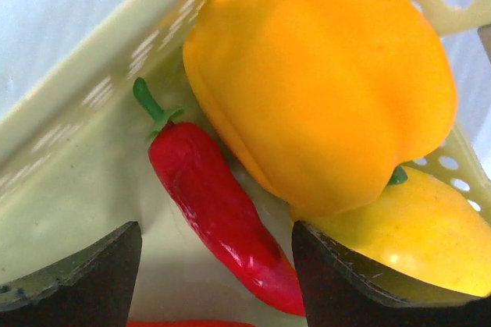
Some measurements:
Q1. Starting your eye at the red pepper at pixel 208,194 in the image and moving it to the yellow pepper at pixel 320,77, does your gaze move left or right?
A1. Right

Q2. Which side of the frame, right or left, would you cut away to lose the red pepper at pixel 208,194 while keeping the yellow pepper at pixel 320,77?
A2. Left

